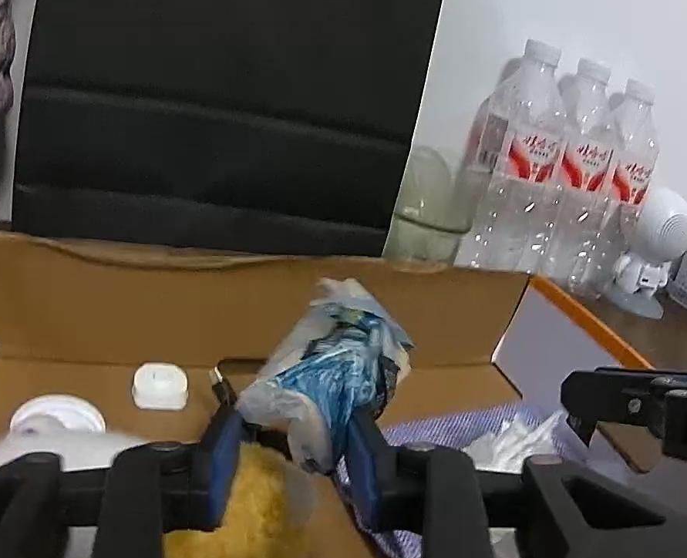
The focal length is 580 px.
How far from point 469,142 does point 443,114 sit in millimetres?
37

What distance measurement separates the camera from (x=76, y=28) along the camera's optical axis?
0.298 m

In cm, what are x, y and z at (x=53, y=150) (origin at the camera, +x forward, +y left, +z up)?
(32.3, 18.1, 8.2)

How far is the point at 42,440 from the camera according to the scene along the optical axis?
0.164 m

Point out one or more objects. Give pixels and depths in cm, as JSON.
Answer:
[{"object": "crinkly blue wrapper", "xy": [334, 379], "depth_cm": 15.3}, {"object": "open box", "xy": [222, 287], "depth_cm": 29.0}]

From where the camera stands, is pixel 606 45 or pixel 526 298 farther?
pixel 606 45

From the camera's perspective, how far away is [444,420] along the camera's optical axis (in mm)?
297

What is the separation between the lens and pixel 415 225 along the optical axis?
462 millimetres

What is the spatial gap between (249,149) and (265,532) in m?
0.260

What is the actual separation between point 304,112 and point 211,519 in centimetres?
29.8

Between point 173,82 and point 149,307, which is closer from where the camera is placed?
point 149,307

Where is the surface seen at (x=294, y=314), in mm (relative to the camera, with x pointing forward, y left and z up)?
(311, 26, -19)

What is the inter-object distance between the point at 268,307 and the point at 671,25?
52.9 centimetres

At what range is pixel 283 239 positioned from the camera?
15.18 inches

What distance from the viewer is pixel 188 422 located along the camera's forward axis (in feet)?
0.868

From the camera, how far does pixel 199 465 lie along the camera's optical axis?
0.100 m

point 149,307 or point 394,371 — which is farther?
point 149,307

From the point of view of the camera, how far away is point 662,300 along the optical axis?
24.58 inches
